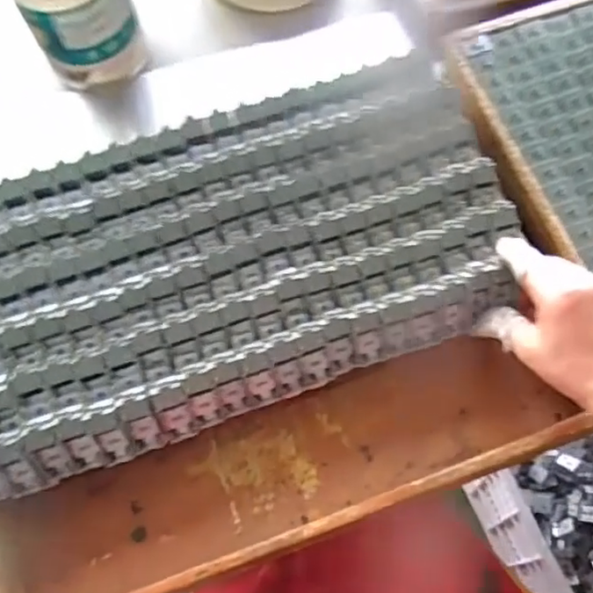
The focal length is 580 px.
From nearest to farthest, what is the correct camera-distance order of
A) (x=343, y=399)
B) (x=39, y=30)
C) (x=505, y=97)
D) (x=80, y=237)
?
(x=343, y=399) → (x=80, y=237) → (x=505, y=97) → (x=39, y=30)

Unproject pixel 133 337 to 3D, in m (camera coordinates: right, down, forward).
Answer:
(-0.125, 0.038, 0.477)

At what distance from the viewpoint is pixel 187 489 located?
470 millimetres

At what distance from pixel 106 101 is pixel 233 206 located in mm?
299

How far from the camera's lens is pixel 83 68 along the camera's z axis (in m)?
0.720

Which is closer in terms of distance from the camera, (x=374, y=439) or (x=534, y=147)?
(x=374, y=439)

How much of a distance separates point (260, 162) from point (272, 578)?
432 mm

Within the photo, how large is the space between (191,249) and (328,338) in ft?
0.475

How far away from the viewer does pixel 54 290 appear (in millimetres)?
526

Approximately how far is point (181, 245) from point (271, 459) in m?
0.197

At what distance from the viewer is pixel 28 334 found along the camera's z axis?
50.9 centimetres

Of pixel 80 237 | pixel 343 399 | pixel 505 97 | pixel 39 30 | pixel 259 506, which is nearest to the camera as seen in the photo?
pixel 259 506

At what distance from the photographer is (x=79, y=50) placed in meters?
0.701

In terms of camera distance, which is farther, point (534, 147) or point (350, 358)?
point (534, 147)

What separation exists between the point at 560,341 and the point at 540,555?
1.975 feet

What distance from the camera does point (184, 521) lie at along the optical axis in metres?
0.459

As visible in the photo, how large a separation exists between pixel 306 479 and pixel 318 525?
0.186 ft

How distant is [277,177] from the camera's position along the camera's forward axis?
0.560m

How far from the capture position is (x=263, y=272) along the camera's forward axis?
20.54 inches

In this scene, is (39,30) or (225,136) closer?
(225,136)

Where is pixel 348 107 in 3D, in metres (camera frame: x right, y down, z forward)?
(0.052, -0.163, 0.579)

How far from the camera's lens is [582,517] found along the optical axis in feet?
2.746

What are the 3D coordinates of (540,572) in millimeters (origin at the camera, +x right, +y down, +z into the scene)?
(385, 432, 815)
